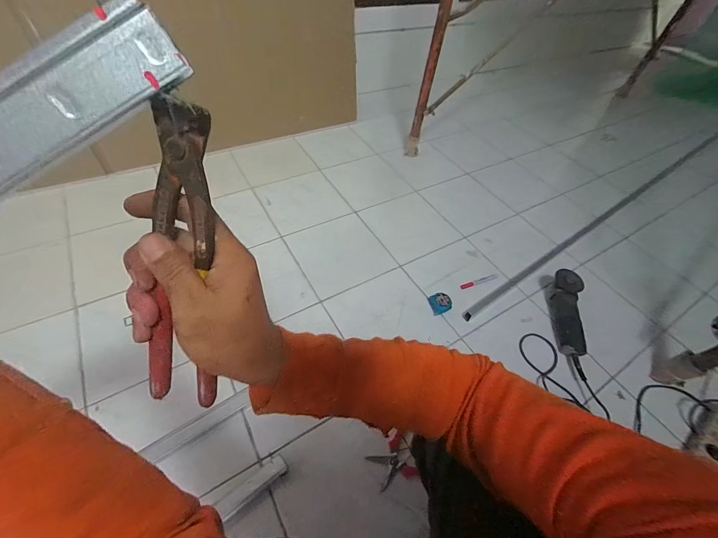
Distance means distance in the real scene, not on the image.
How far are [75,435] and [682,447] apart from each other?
111.5cm

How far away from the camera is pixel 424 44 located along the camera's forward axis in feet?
5.427

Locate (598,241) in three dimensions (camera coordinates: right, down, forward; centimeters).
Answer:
(97.2, -11.0, 126.3)

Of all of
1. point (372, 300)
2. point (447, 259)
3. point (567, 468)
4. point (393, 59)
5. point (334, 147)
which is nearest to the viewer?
point (567, 468)

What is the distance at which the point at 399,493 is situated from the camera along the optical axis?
2.139ft

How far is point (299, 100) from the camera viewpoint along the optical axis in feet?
5.026

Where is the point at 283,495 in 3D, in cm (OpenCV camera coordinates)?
(-15.5, 46.5, 63.7)

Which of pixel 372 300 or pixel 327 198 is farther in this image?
pixel 327 198

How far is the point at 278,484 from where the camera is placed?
2.111ft

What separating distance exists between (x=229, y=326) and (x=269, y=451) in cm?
62.7

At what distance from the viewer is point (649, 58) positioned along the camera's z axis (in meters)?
1.840

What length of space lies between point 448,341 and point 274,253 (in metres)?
0.612

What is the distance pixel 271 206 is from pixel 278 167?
23.4 centimetres

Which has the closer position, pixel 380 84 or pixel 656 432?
pixel 656 432

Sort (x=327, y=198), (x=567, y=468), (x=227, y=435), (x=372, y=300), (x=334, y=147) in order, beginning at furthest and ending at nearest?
(x=334, y=147)
(x=327, y=198)
(x=372, y=300)
(x=227, y=435)
(x=567, y=468)

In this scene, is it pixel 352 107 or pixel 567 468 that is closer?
pixel 567 468

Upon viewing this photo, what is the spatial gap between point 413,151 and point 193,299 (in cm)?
143.6

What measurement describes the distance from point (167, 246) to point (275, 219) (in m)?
0.936

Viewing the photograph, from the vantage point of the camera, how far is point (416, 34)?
164.4 cm

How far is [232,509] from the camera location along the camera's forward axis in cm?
55.7

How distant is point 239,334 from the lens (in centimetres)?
21.1

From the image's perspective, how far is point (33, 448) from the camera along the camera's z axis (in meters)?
0.220

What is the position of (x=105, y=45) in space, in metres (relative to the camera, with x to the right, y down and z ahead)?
(-0.124, -0.109, 0.152)
